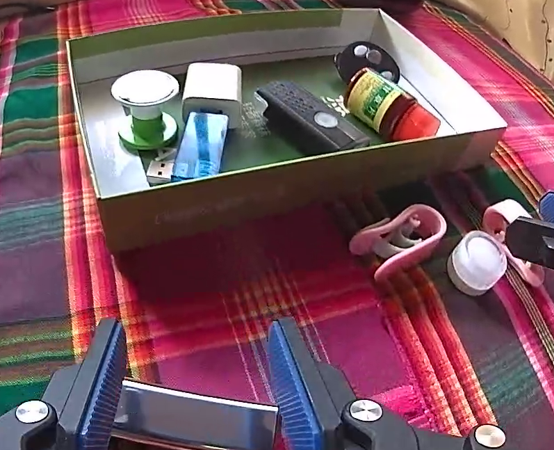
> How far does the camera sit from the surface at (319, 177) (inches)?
Somewhere near 7.6 inches.
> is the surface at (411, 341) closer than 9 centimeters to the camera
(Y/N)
N.
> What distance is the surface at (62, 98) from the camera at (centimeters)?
Approximately 24.0 centimeters.
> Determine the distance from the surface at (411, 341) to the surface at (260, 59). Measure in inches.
Close to 8.4 inches.
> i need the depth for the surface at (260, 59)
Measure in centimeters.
29.1 centimeters from the camera.
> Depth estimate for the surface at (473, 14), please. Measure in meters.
I'd estimate 0.490 meters.
